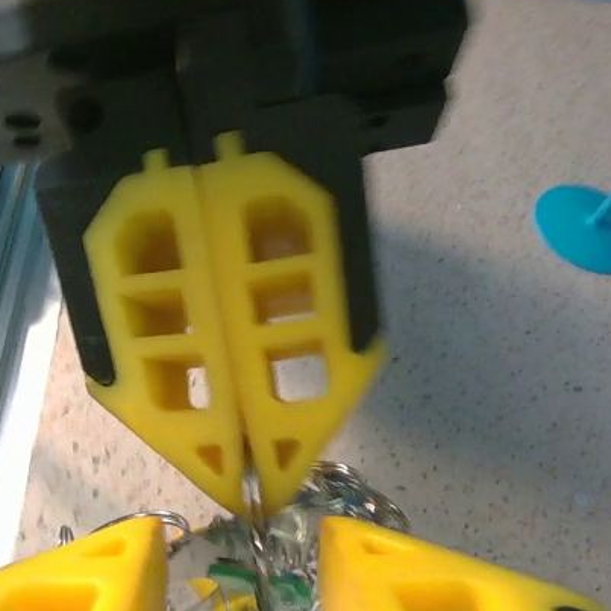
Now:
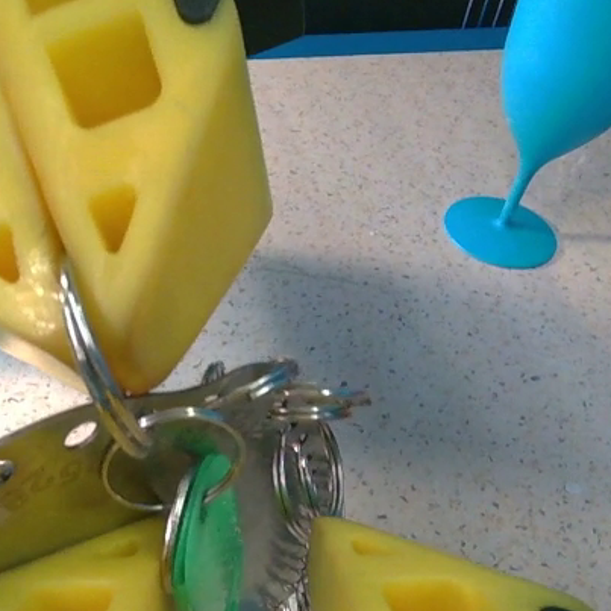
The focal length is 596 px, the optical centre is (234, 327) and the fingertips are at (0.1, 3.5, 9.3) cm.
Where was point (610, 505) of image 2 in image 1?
[609, 521]
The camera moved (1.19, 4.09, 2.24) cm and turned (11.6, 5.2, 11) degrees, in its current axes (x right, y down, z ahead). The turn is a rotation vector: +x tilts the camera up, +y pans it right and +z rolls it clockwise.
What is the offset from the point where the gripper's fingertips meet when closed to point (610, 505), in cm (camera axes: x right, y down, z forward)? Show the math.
Same point in image 1: (609, 521)
Lens distortion: small
Corrected for the turn = (609, 521) rotated by (-11.6, -5.2, -11) degrees = (604, 575)
Disparity in y = 575 - 505 = 70 px
Pixels from centre = 575 - 327 = 248 px
Depth = (focal length * move down - pixels from centre * move ahead) / disparity = (596 * 4.09 - 248 * 2.24) / 70 = (2437.64 - 555.52) / 70 = 1882.12 / 70 = 26.9 cm
Right of the camera ≈ 17.2 cm
Down from the camera ≈ 8.2 cm
Offset = (right, down, depth) - fingertips = (17.2, 8.2, 26.9) - (0.1, 3.5, 9.3) = (17.1, 4.7, 17.6) cm
Would the fingertips close on that exact spot? no
